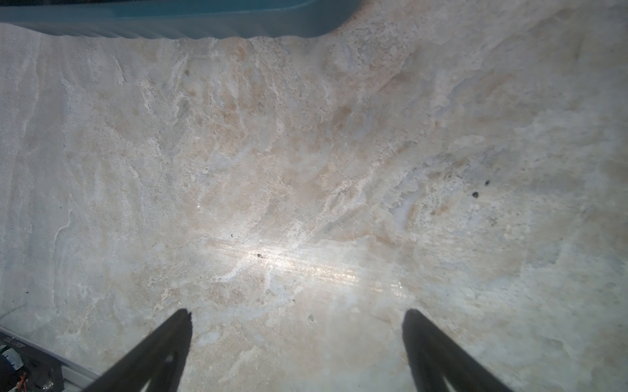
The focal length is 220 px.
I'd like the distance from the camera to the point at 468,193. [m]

0.161

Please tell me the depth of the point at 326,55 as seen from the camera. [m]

0.167

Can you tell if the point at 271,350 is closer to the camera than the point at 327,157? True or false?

False

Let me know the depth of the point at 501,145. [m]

0.150

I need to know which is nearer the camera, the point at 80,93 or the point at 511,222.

point at 511,222

